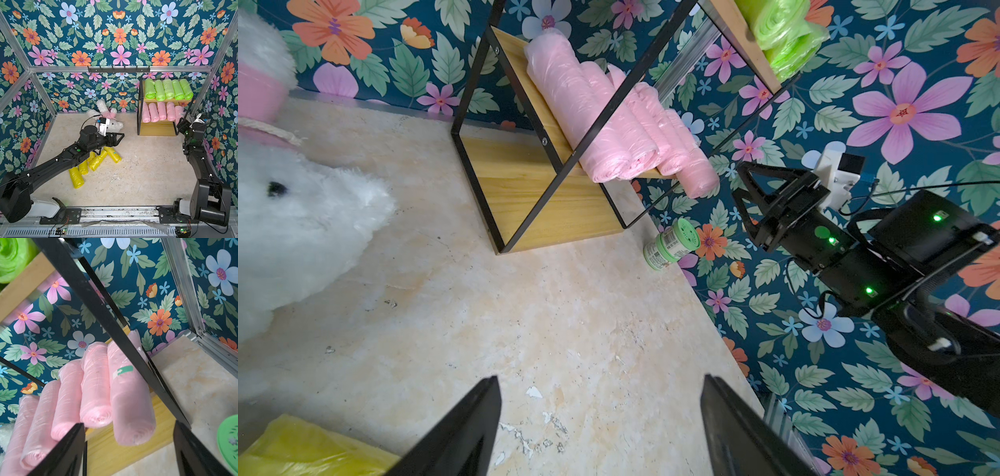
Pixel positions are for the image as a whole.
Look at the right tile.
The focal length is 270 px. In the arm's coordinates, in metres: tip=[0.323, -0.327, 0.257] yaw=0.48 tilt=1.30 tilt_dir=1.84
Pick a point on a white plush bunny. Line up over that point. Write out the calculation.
White plush bunny: at (292, 222)
Where the gripper would land: (443, 463)
Error right in the picture ≈ -0.163 m
Error up in the picture ≈ 0.107 m
Picture right, in the arm's axes = (cos(yaw), sin(yaw)) = (cos(0.48), sin(0.48)) = (0.887, 0.462)
Picture up, in the arm's axes = (-sin(yaw), cos(yaw)) = (-0.462, 0.887)
Move = error right · picture right + error up · picture up = -0.163 · (0.887, 0.462) + 0.107 · (-0.462, 0.887) = (-0.194, 0.020) m
Goal = tip + move = (0.323, -0.327) + (-0.194, 0.020) = (0.129, -0.307) m
Distance to move = √((-0.194)² + 0.020²) = 0.195 m
Already lined up (within 0.02 m)? 0.195 ≥ 0.02, so no
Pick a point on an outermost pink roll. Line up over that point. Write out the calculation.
Outermost pink roll: at (695, 176)
Where the gripper would land: (443, 463)
Error right in the picture ≈ 0.194 m
Error up in the picture ≈ 0.325 m
Picture right, in the arm's axes = (cos(yaw), sin(yaw)) = (cos(0.48), sin(0.48)) = (0.887, 0.462)
Picture up, in the arm's axes = (-sin(yaw), cos(yaw)) = (-0.462, 0.887)
Move = error right · picture right + error up · picture up = 0.194 · (0.887, 0.462) + 0.325 · (-0.462, 0.887) = (0.022, 0.378) m
Goal = tip + move = (0.323, -0.327) + (0.022, 0.378) = (0.345, 0.051) m
Distance to move = √(0.022² + 0.378²) = 0.379 m
Already lined up (within 0.02 m)? 0.379 ≥ 0.02, so no
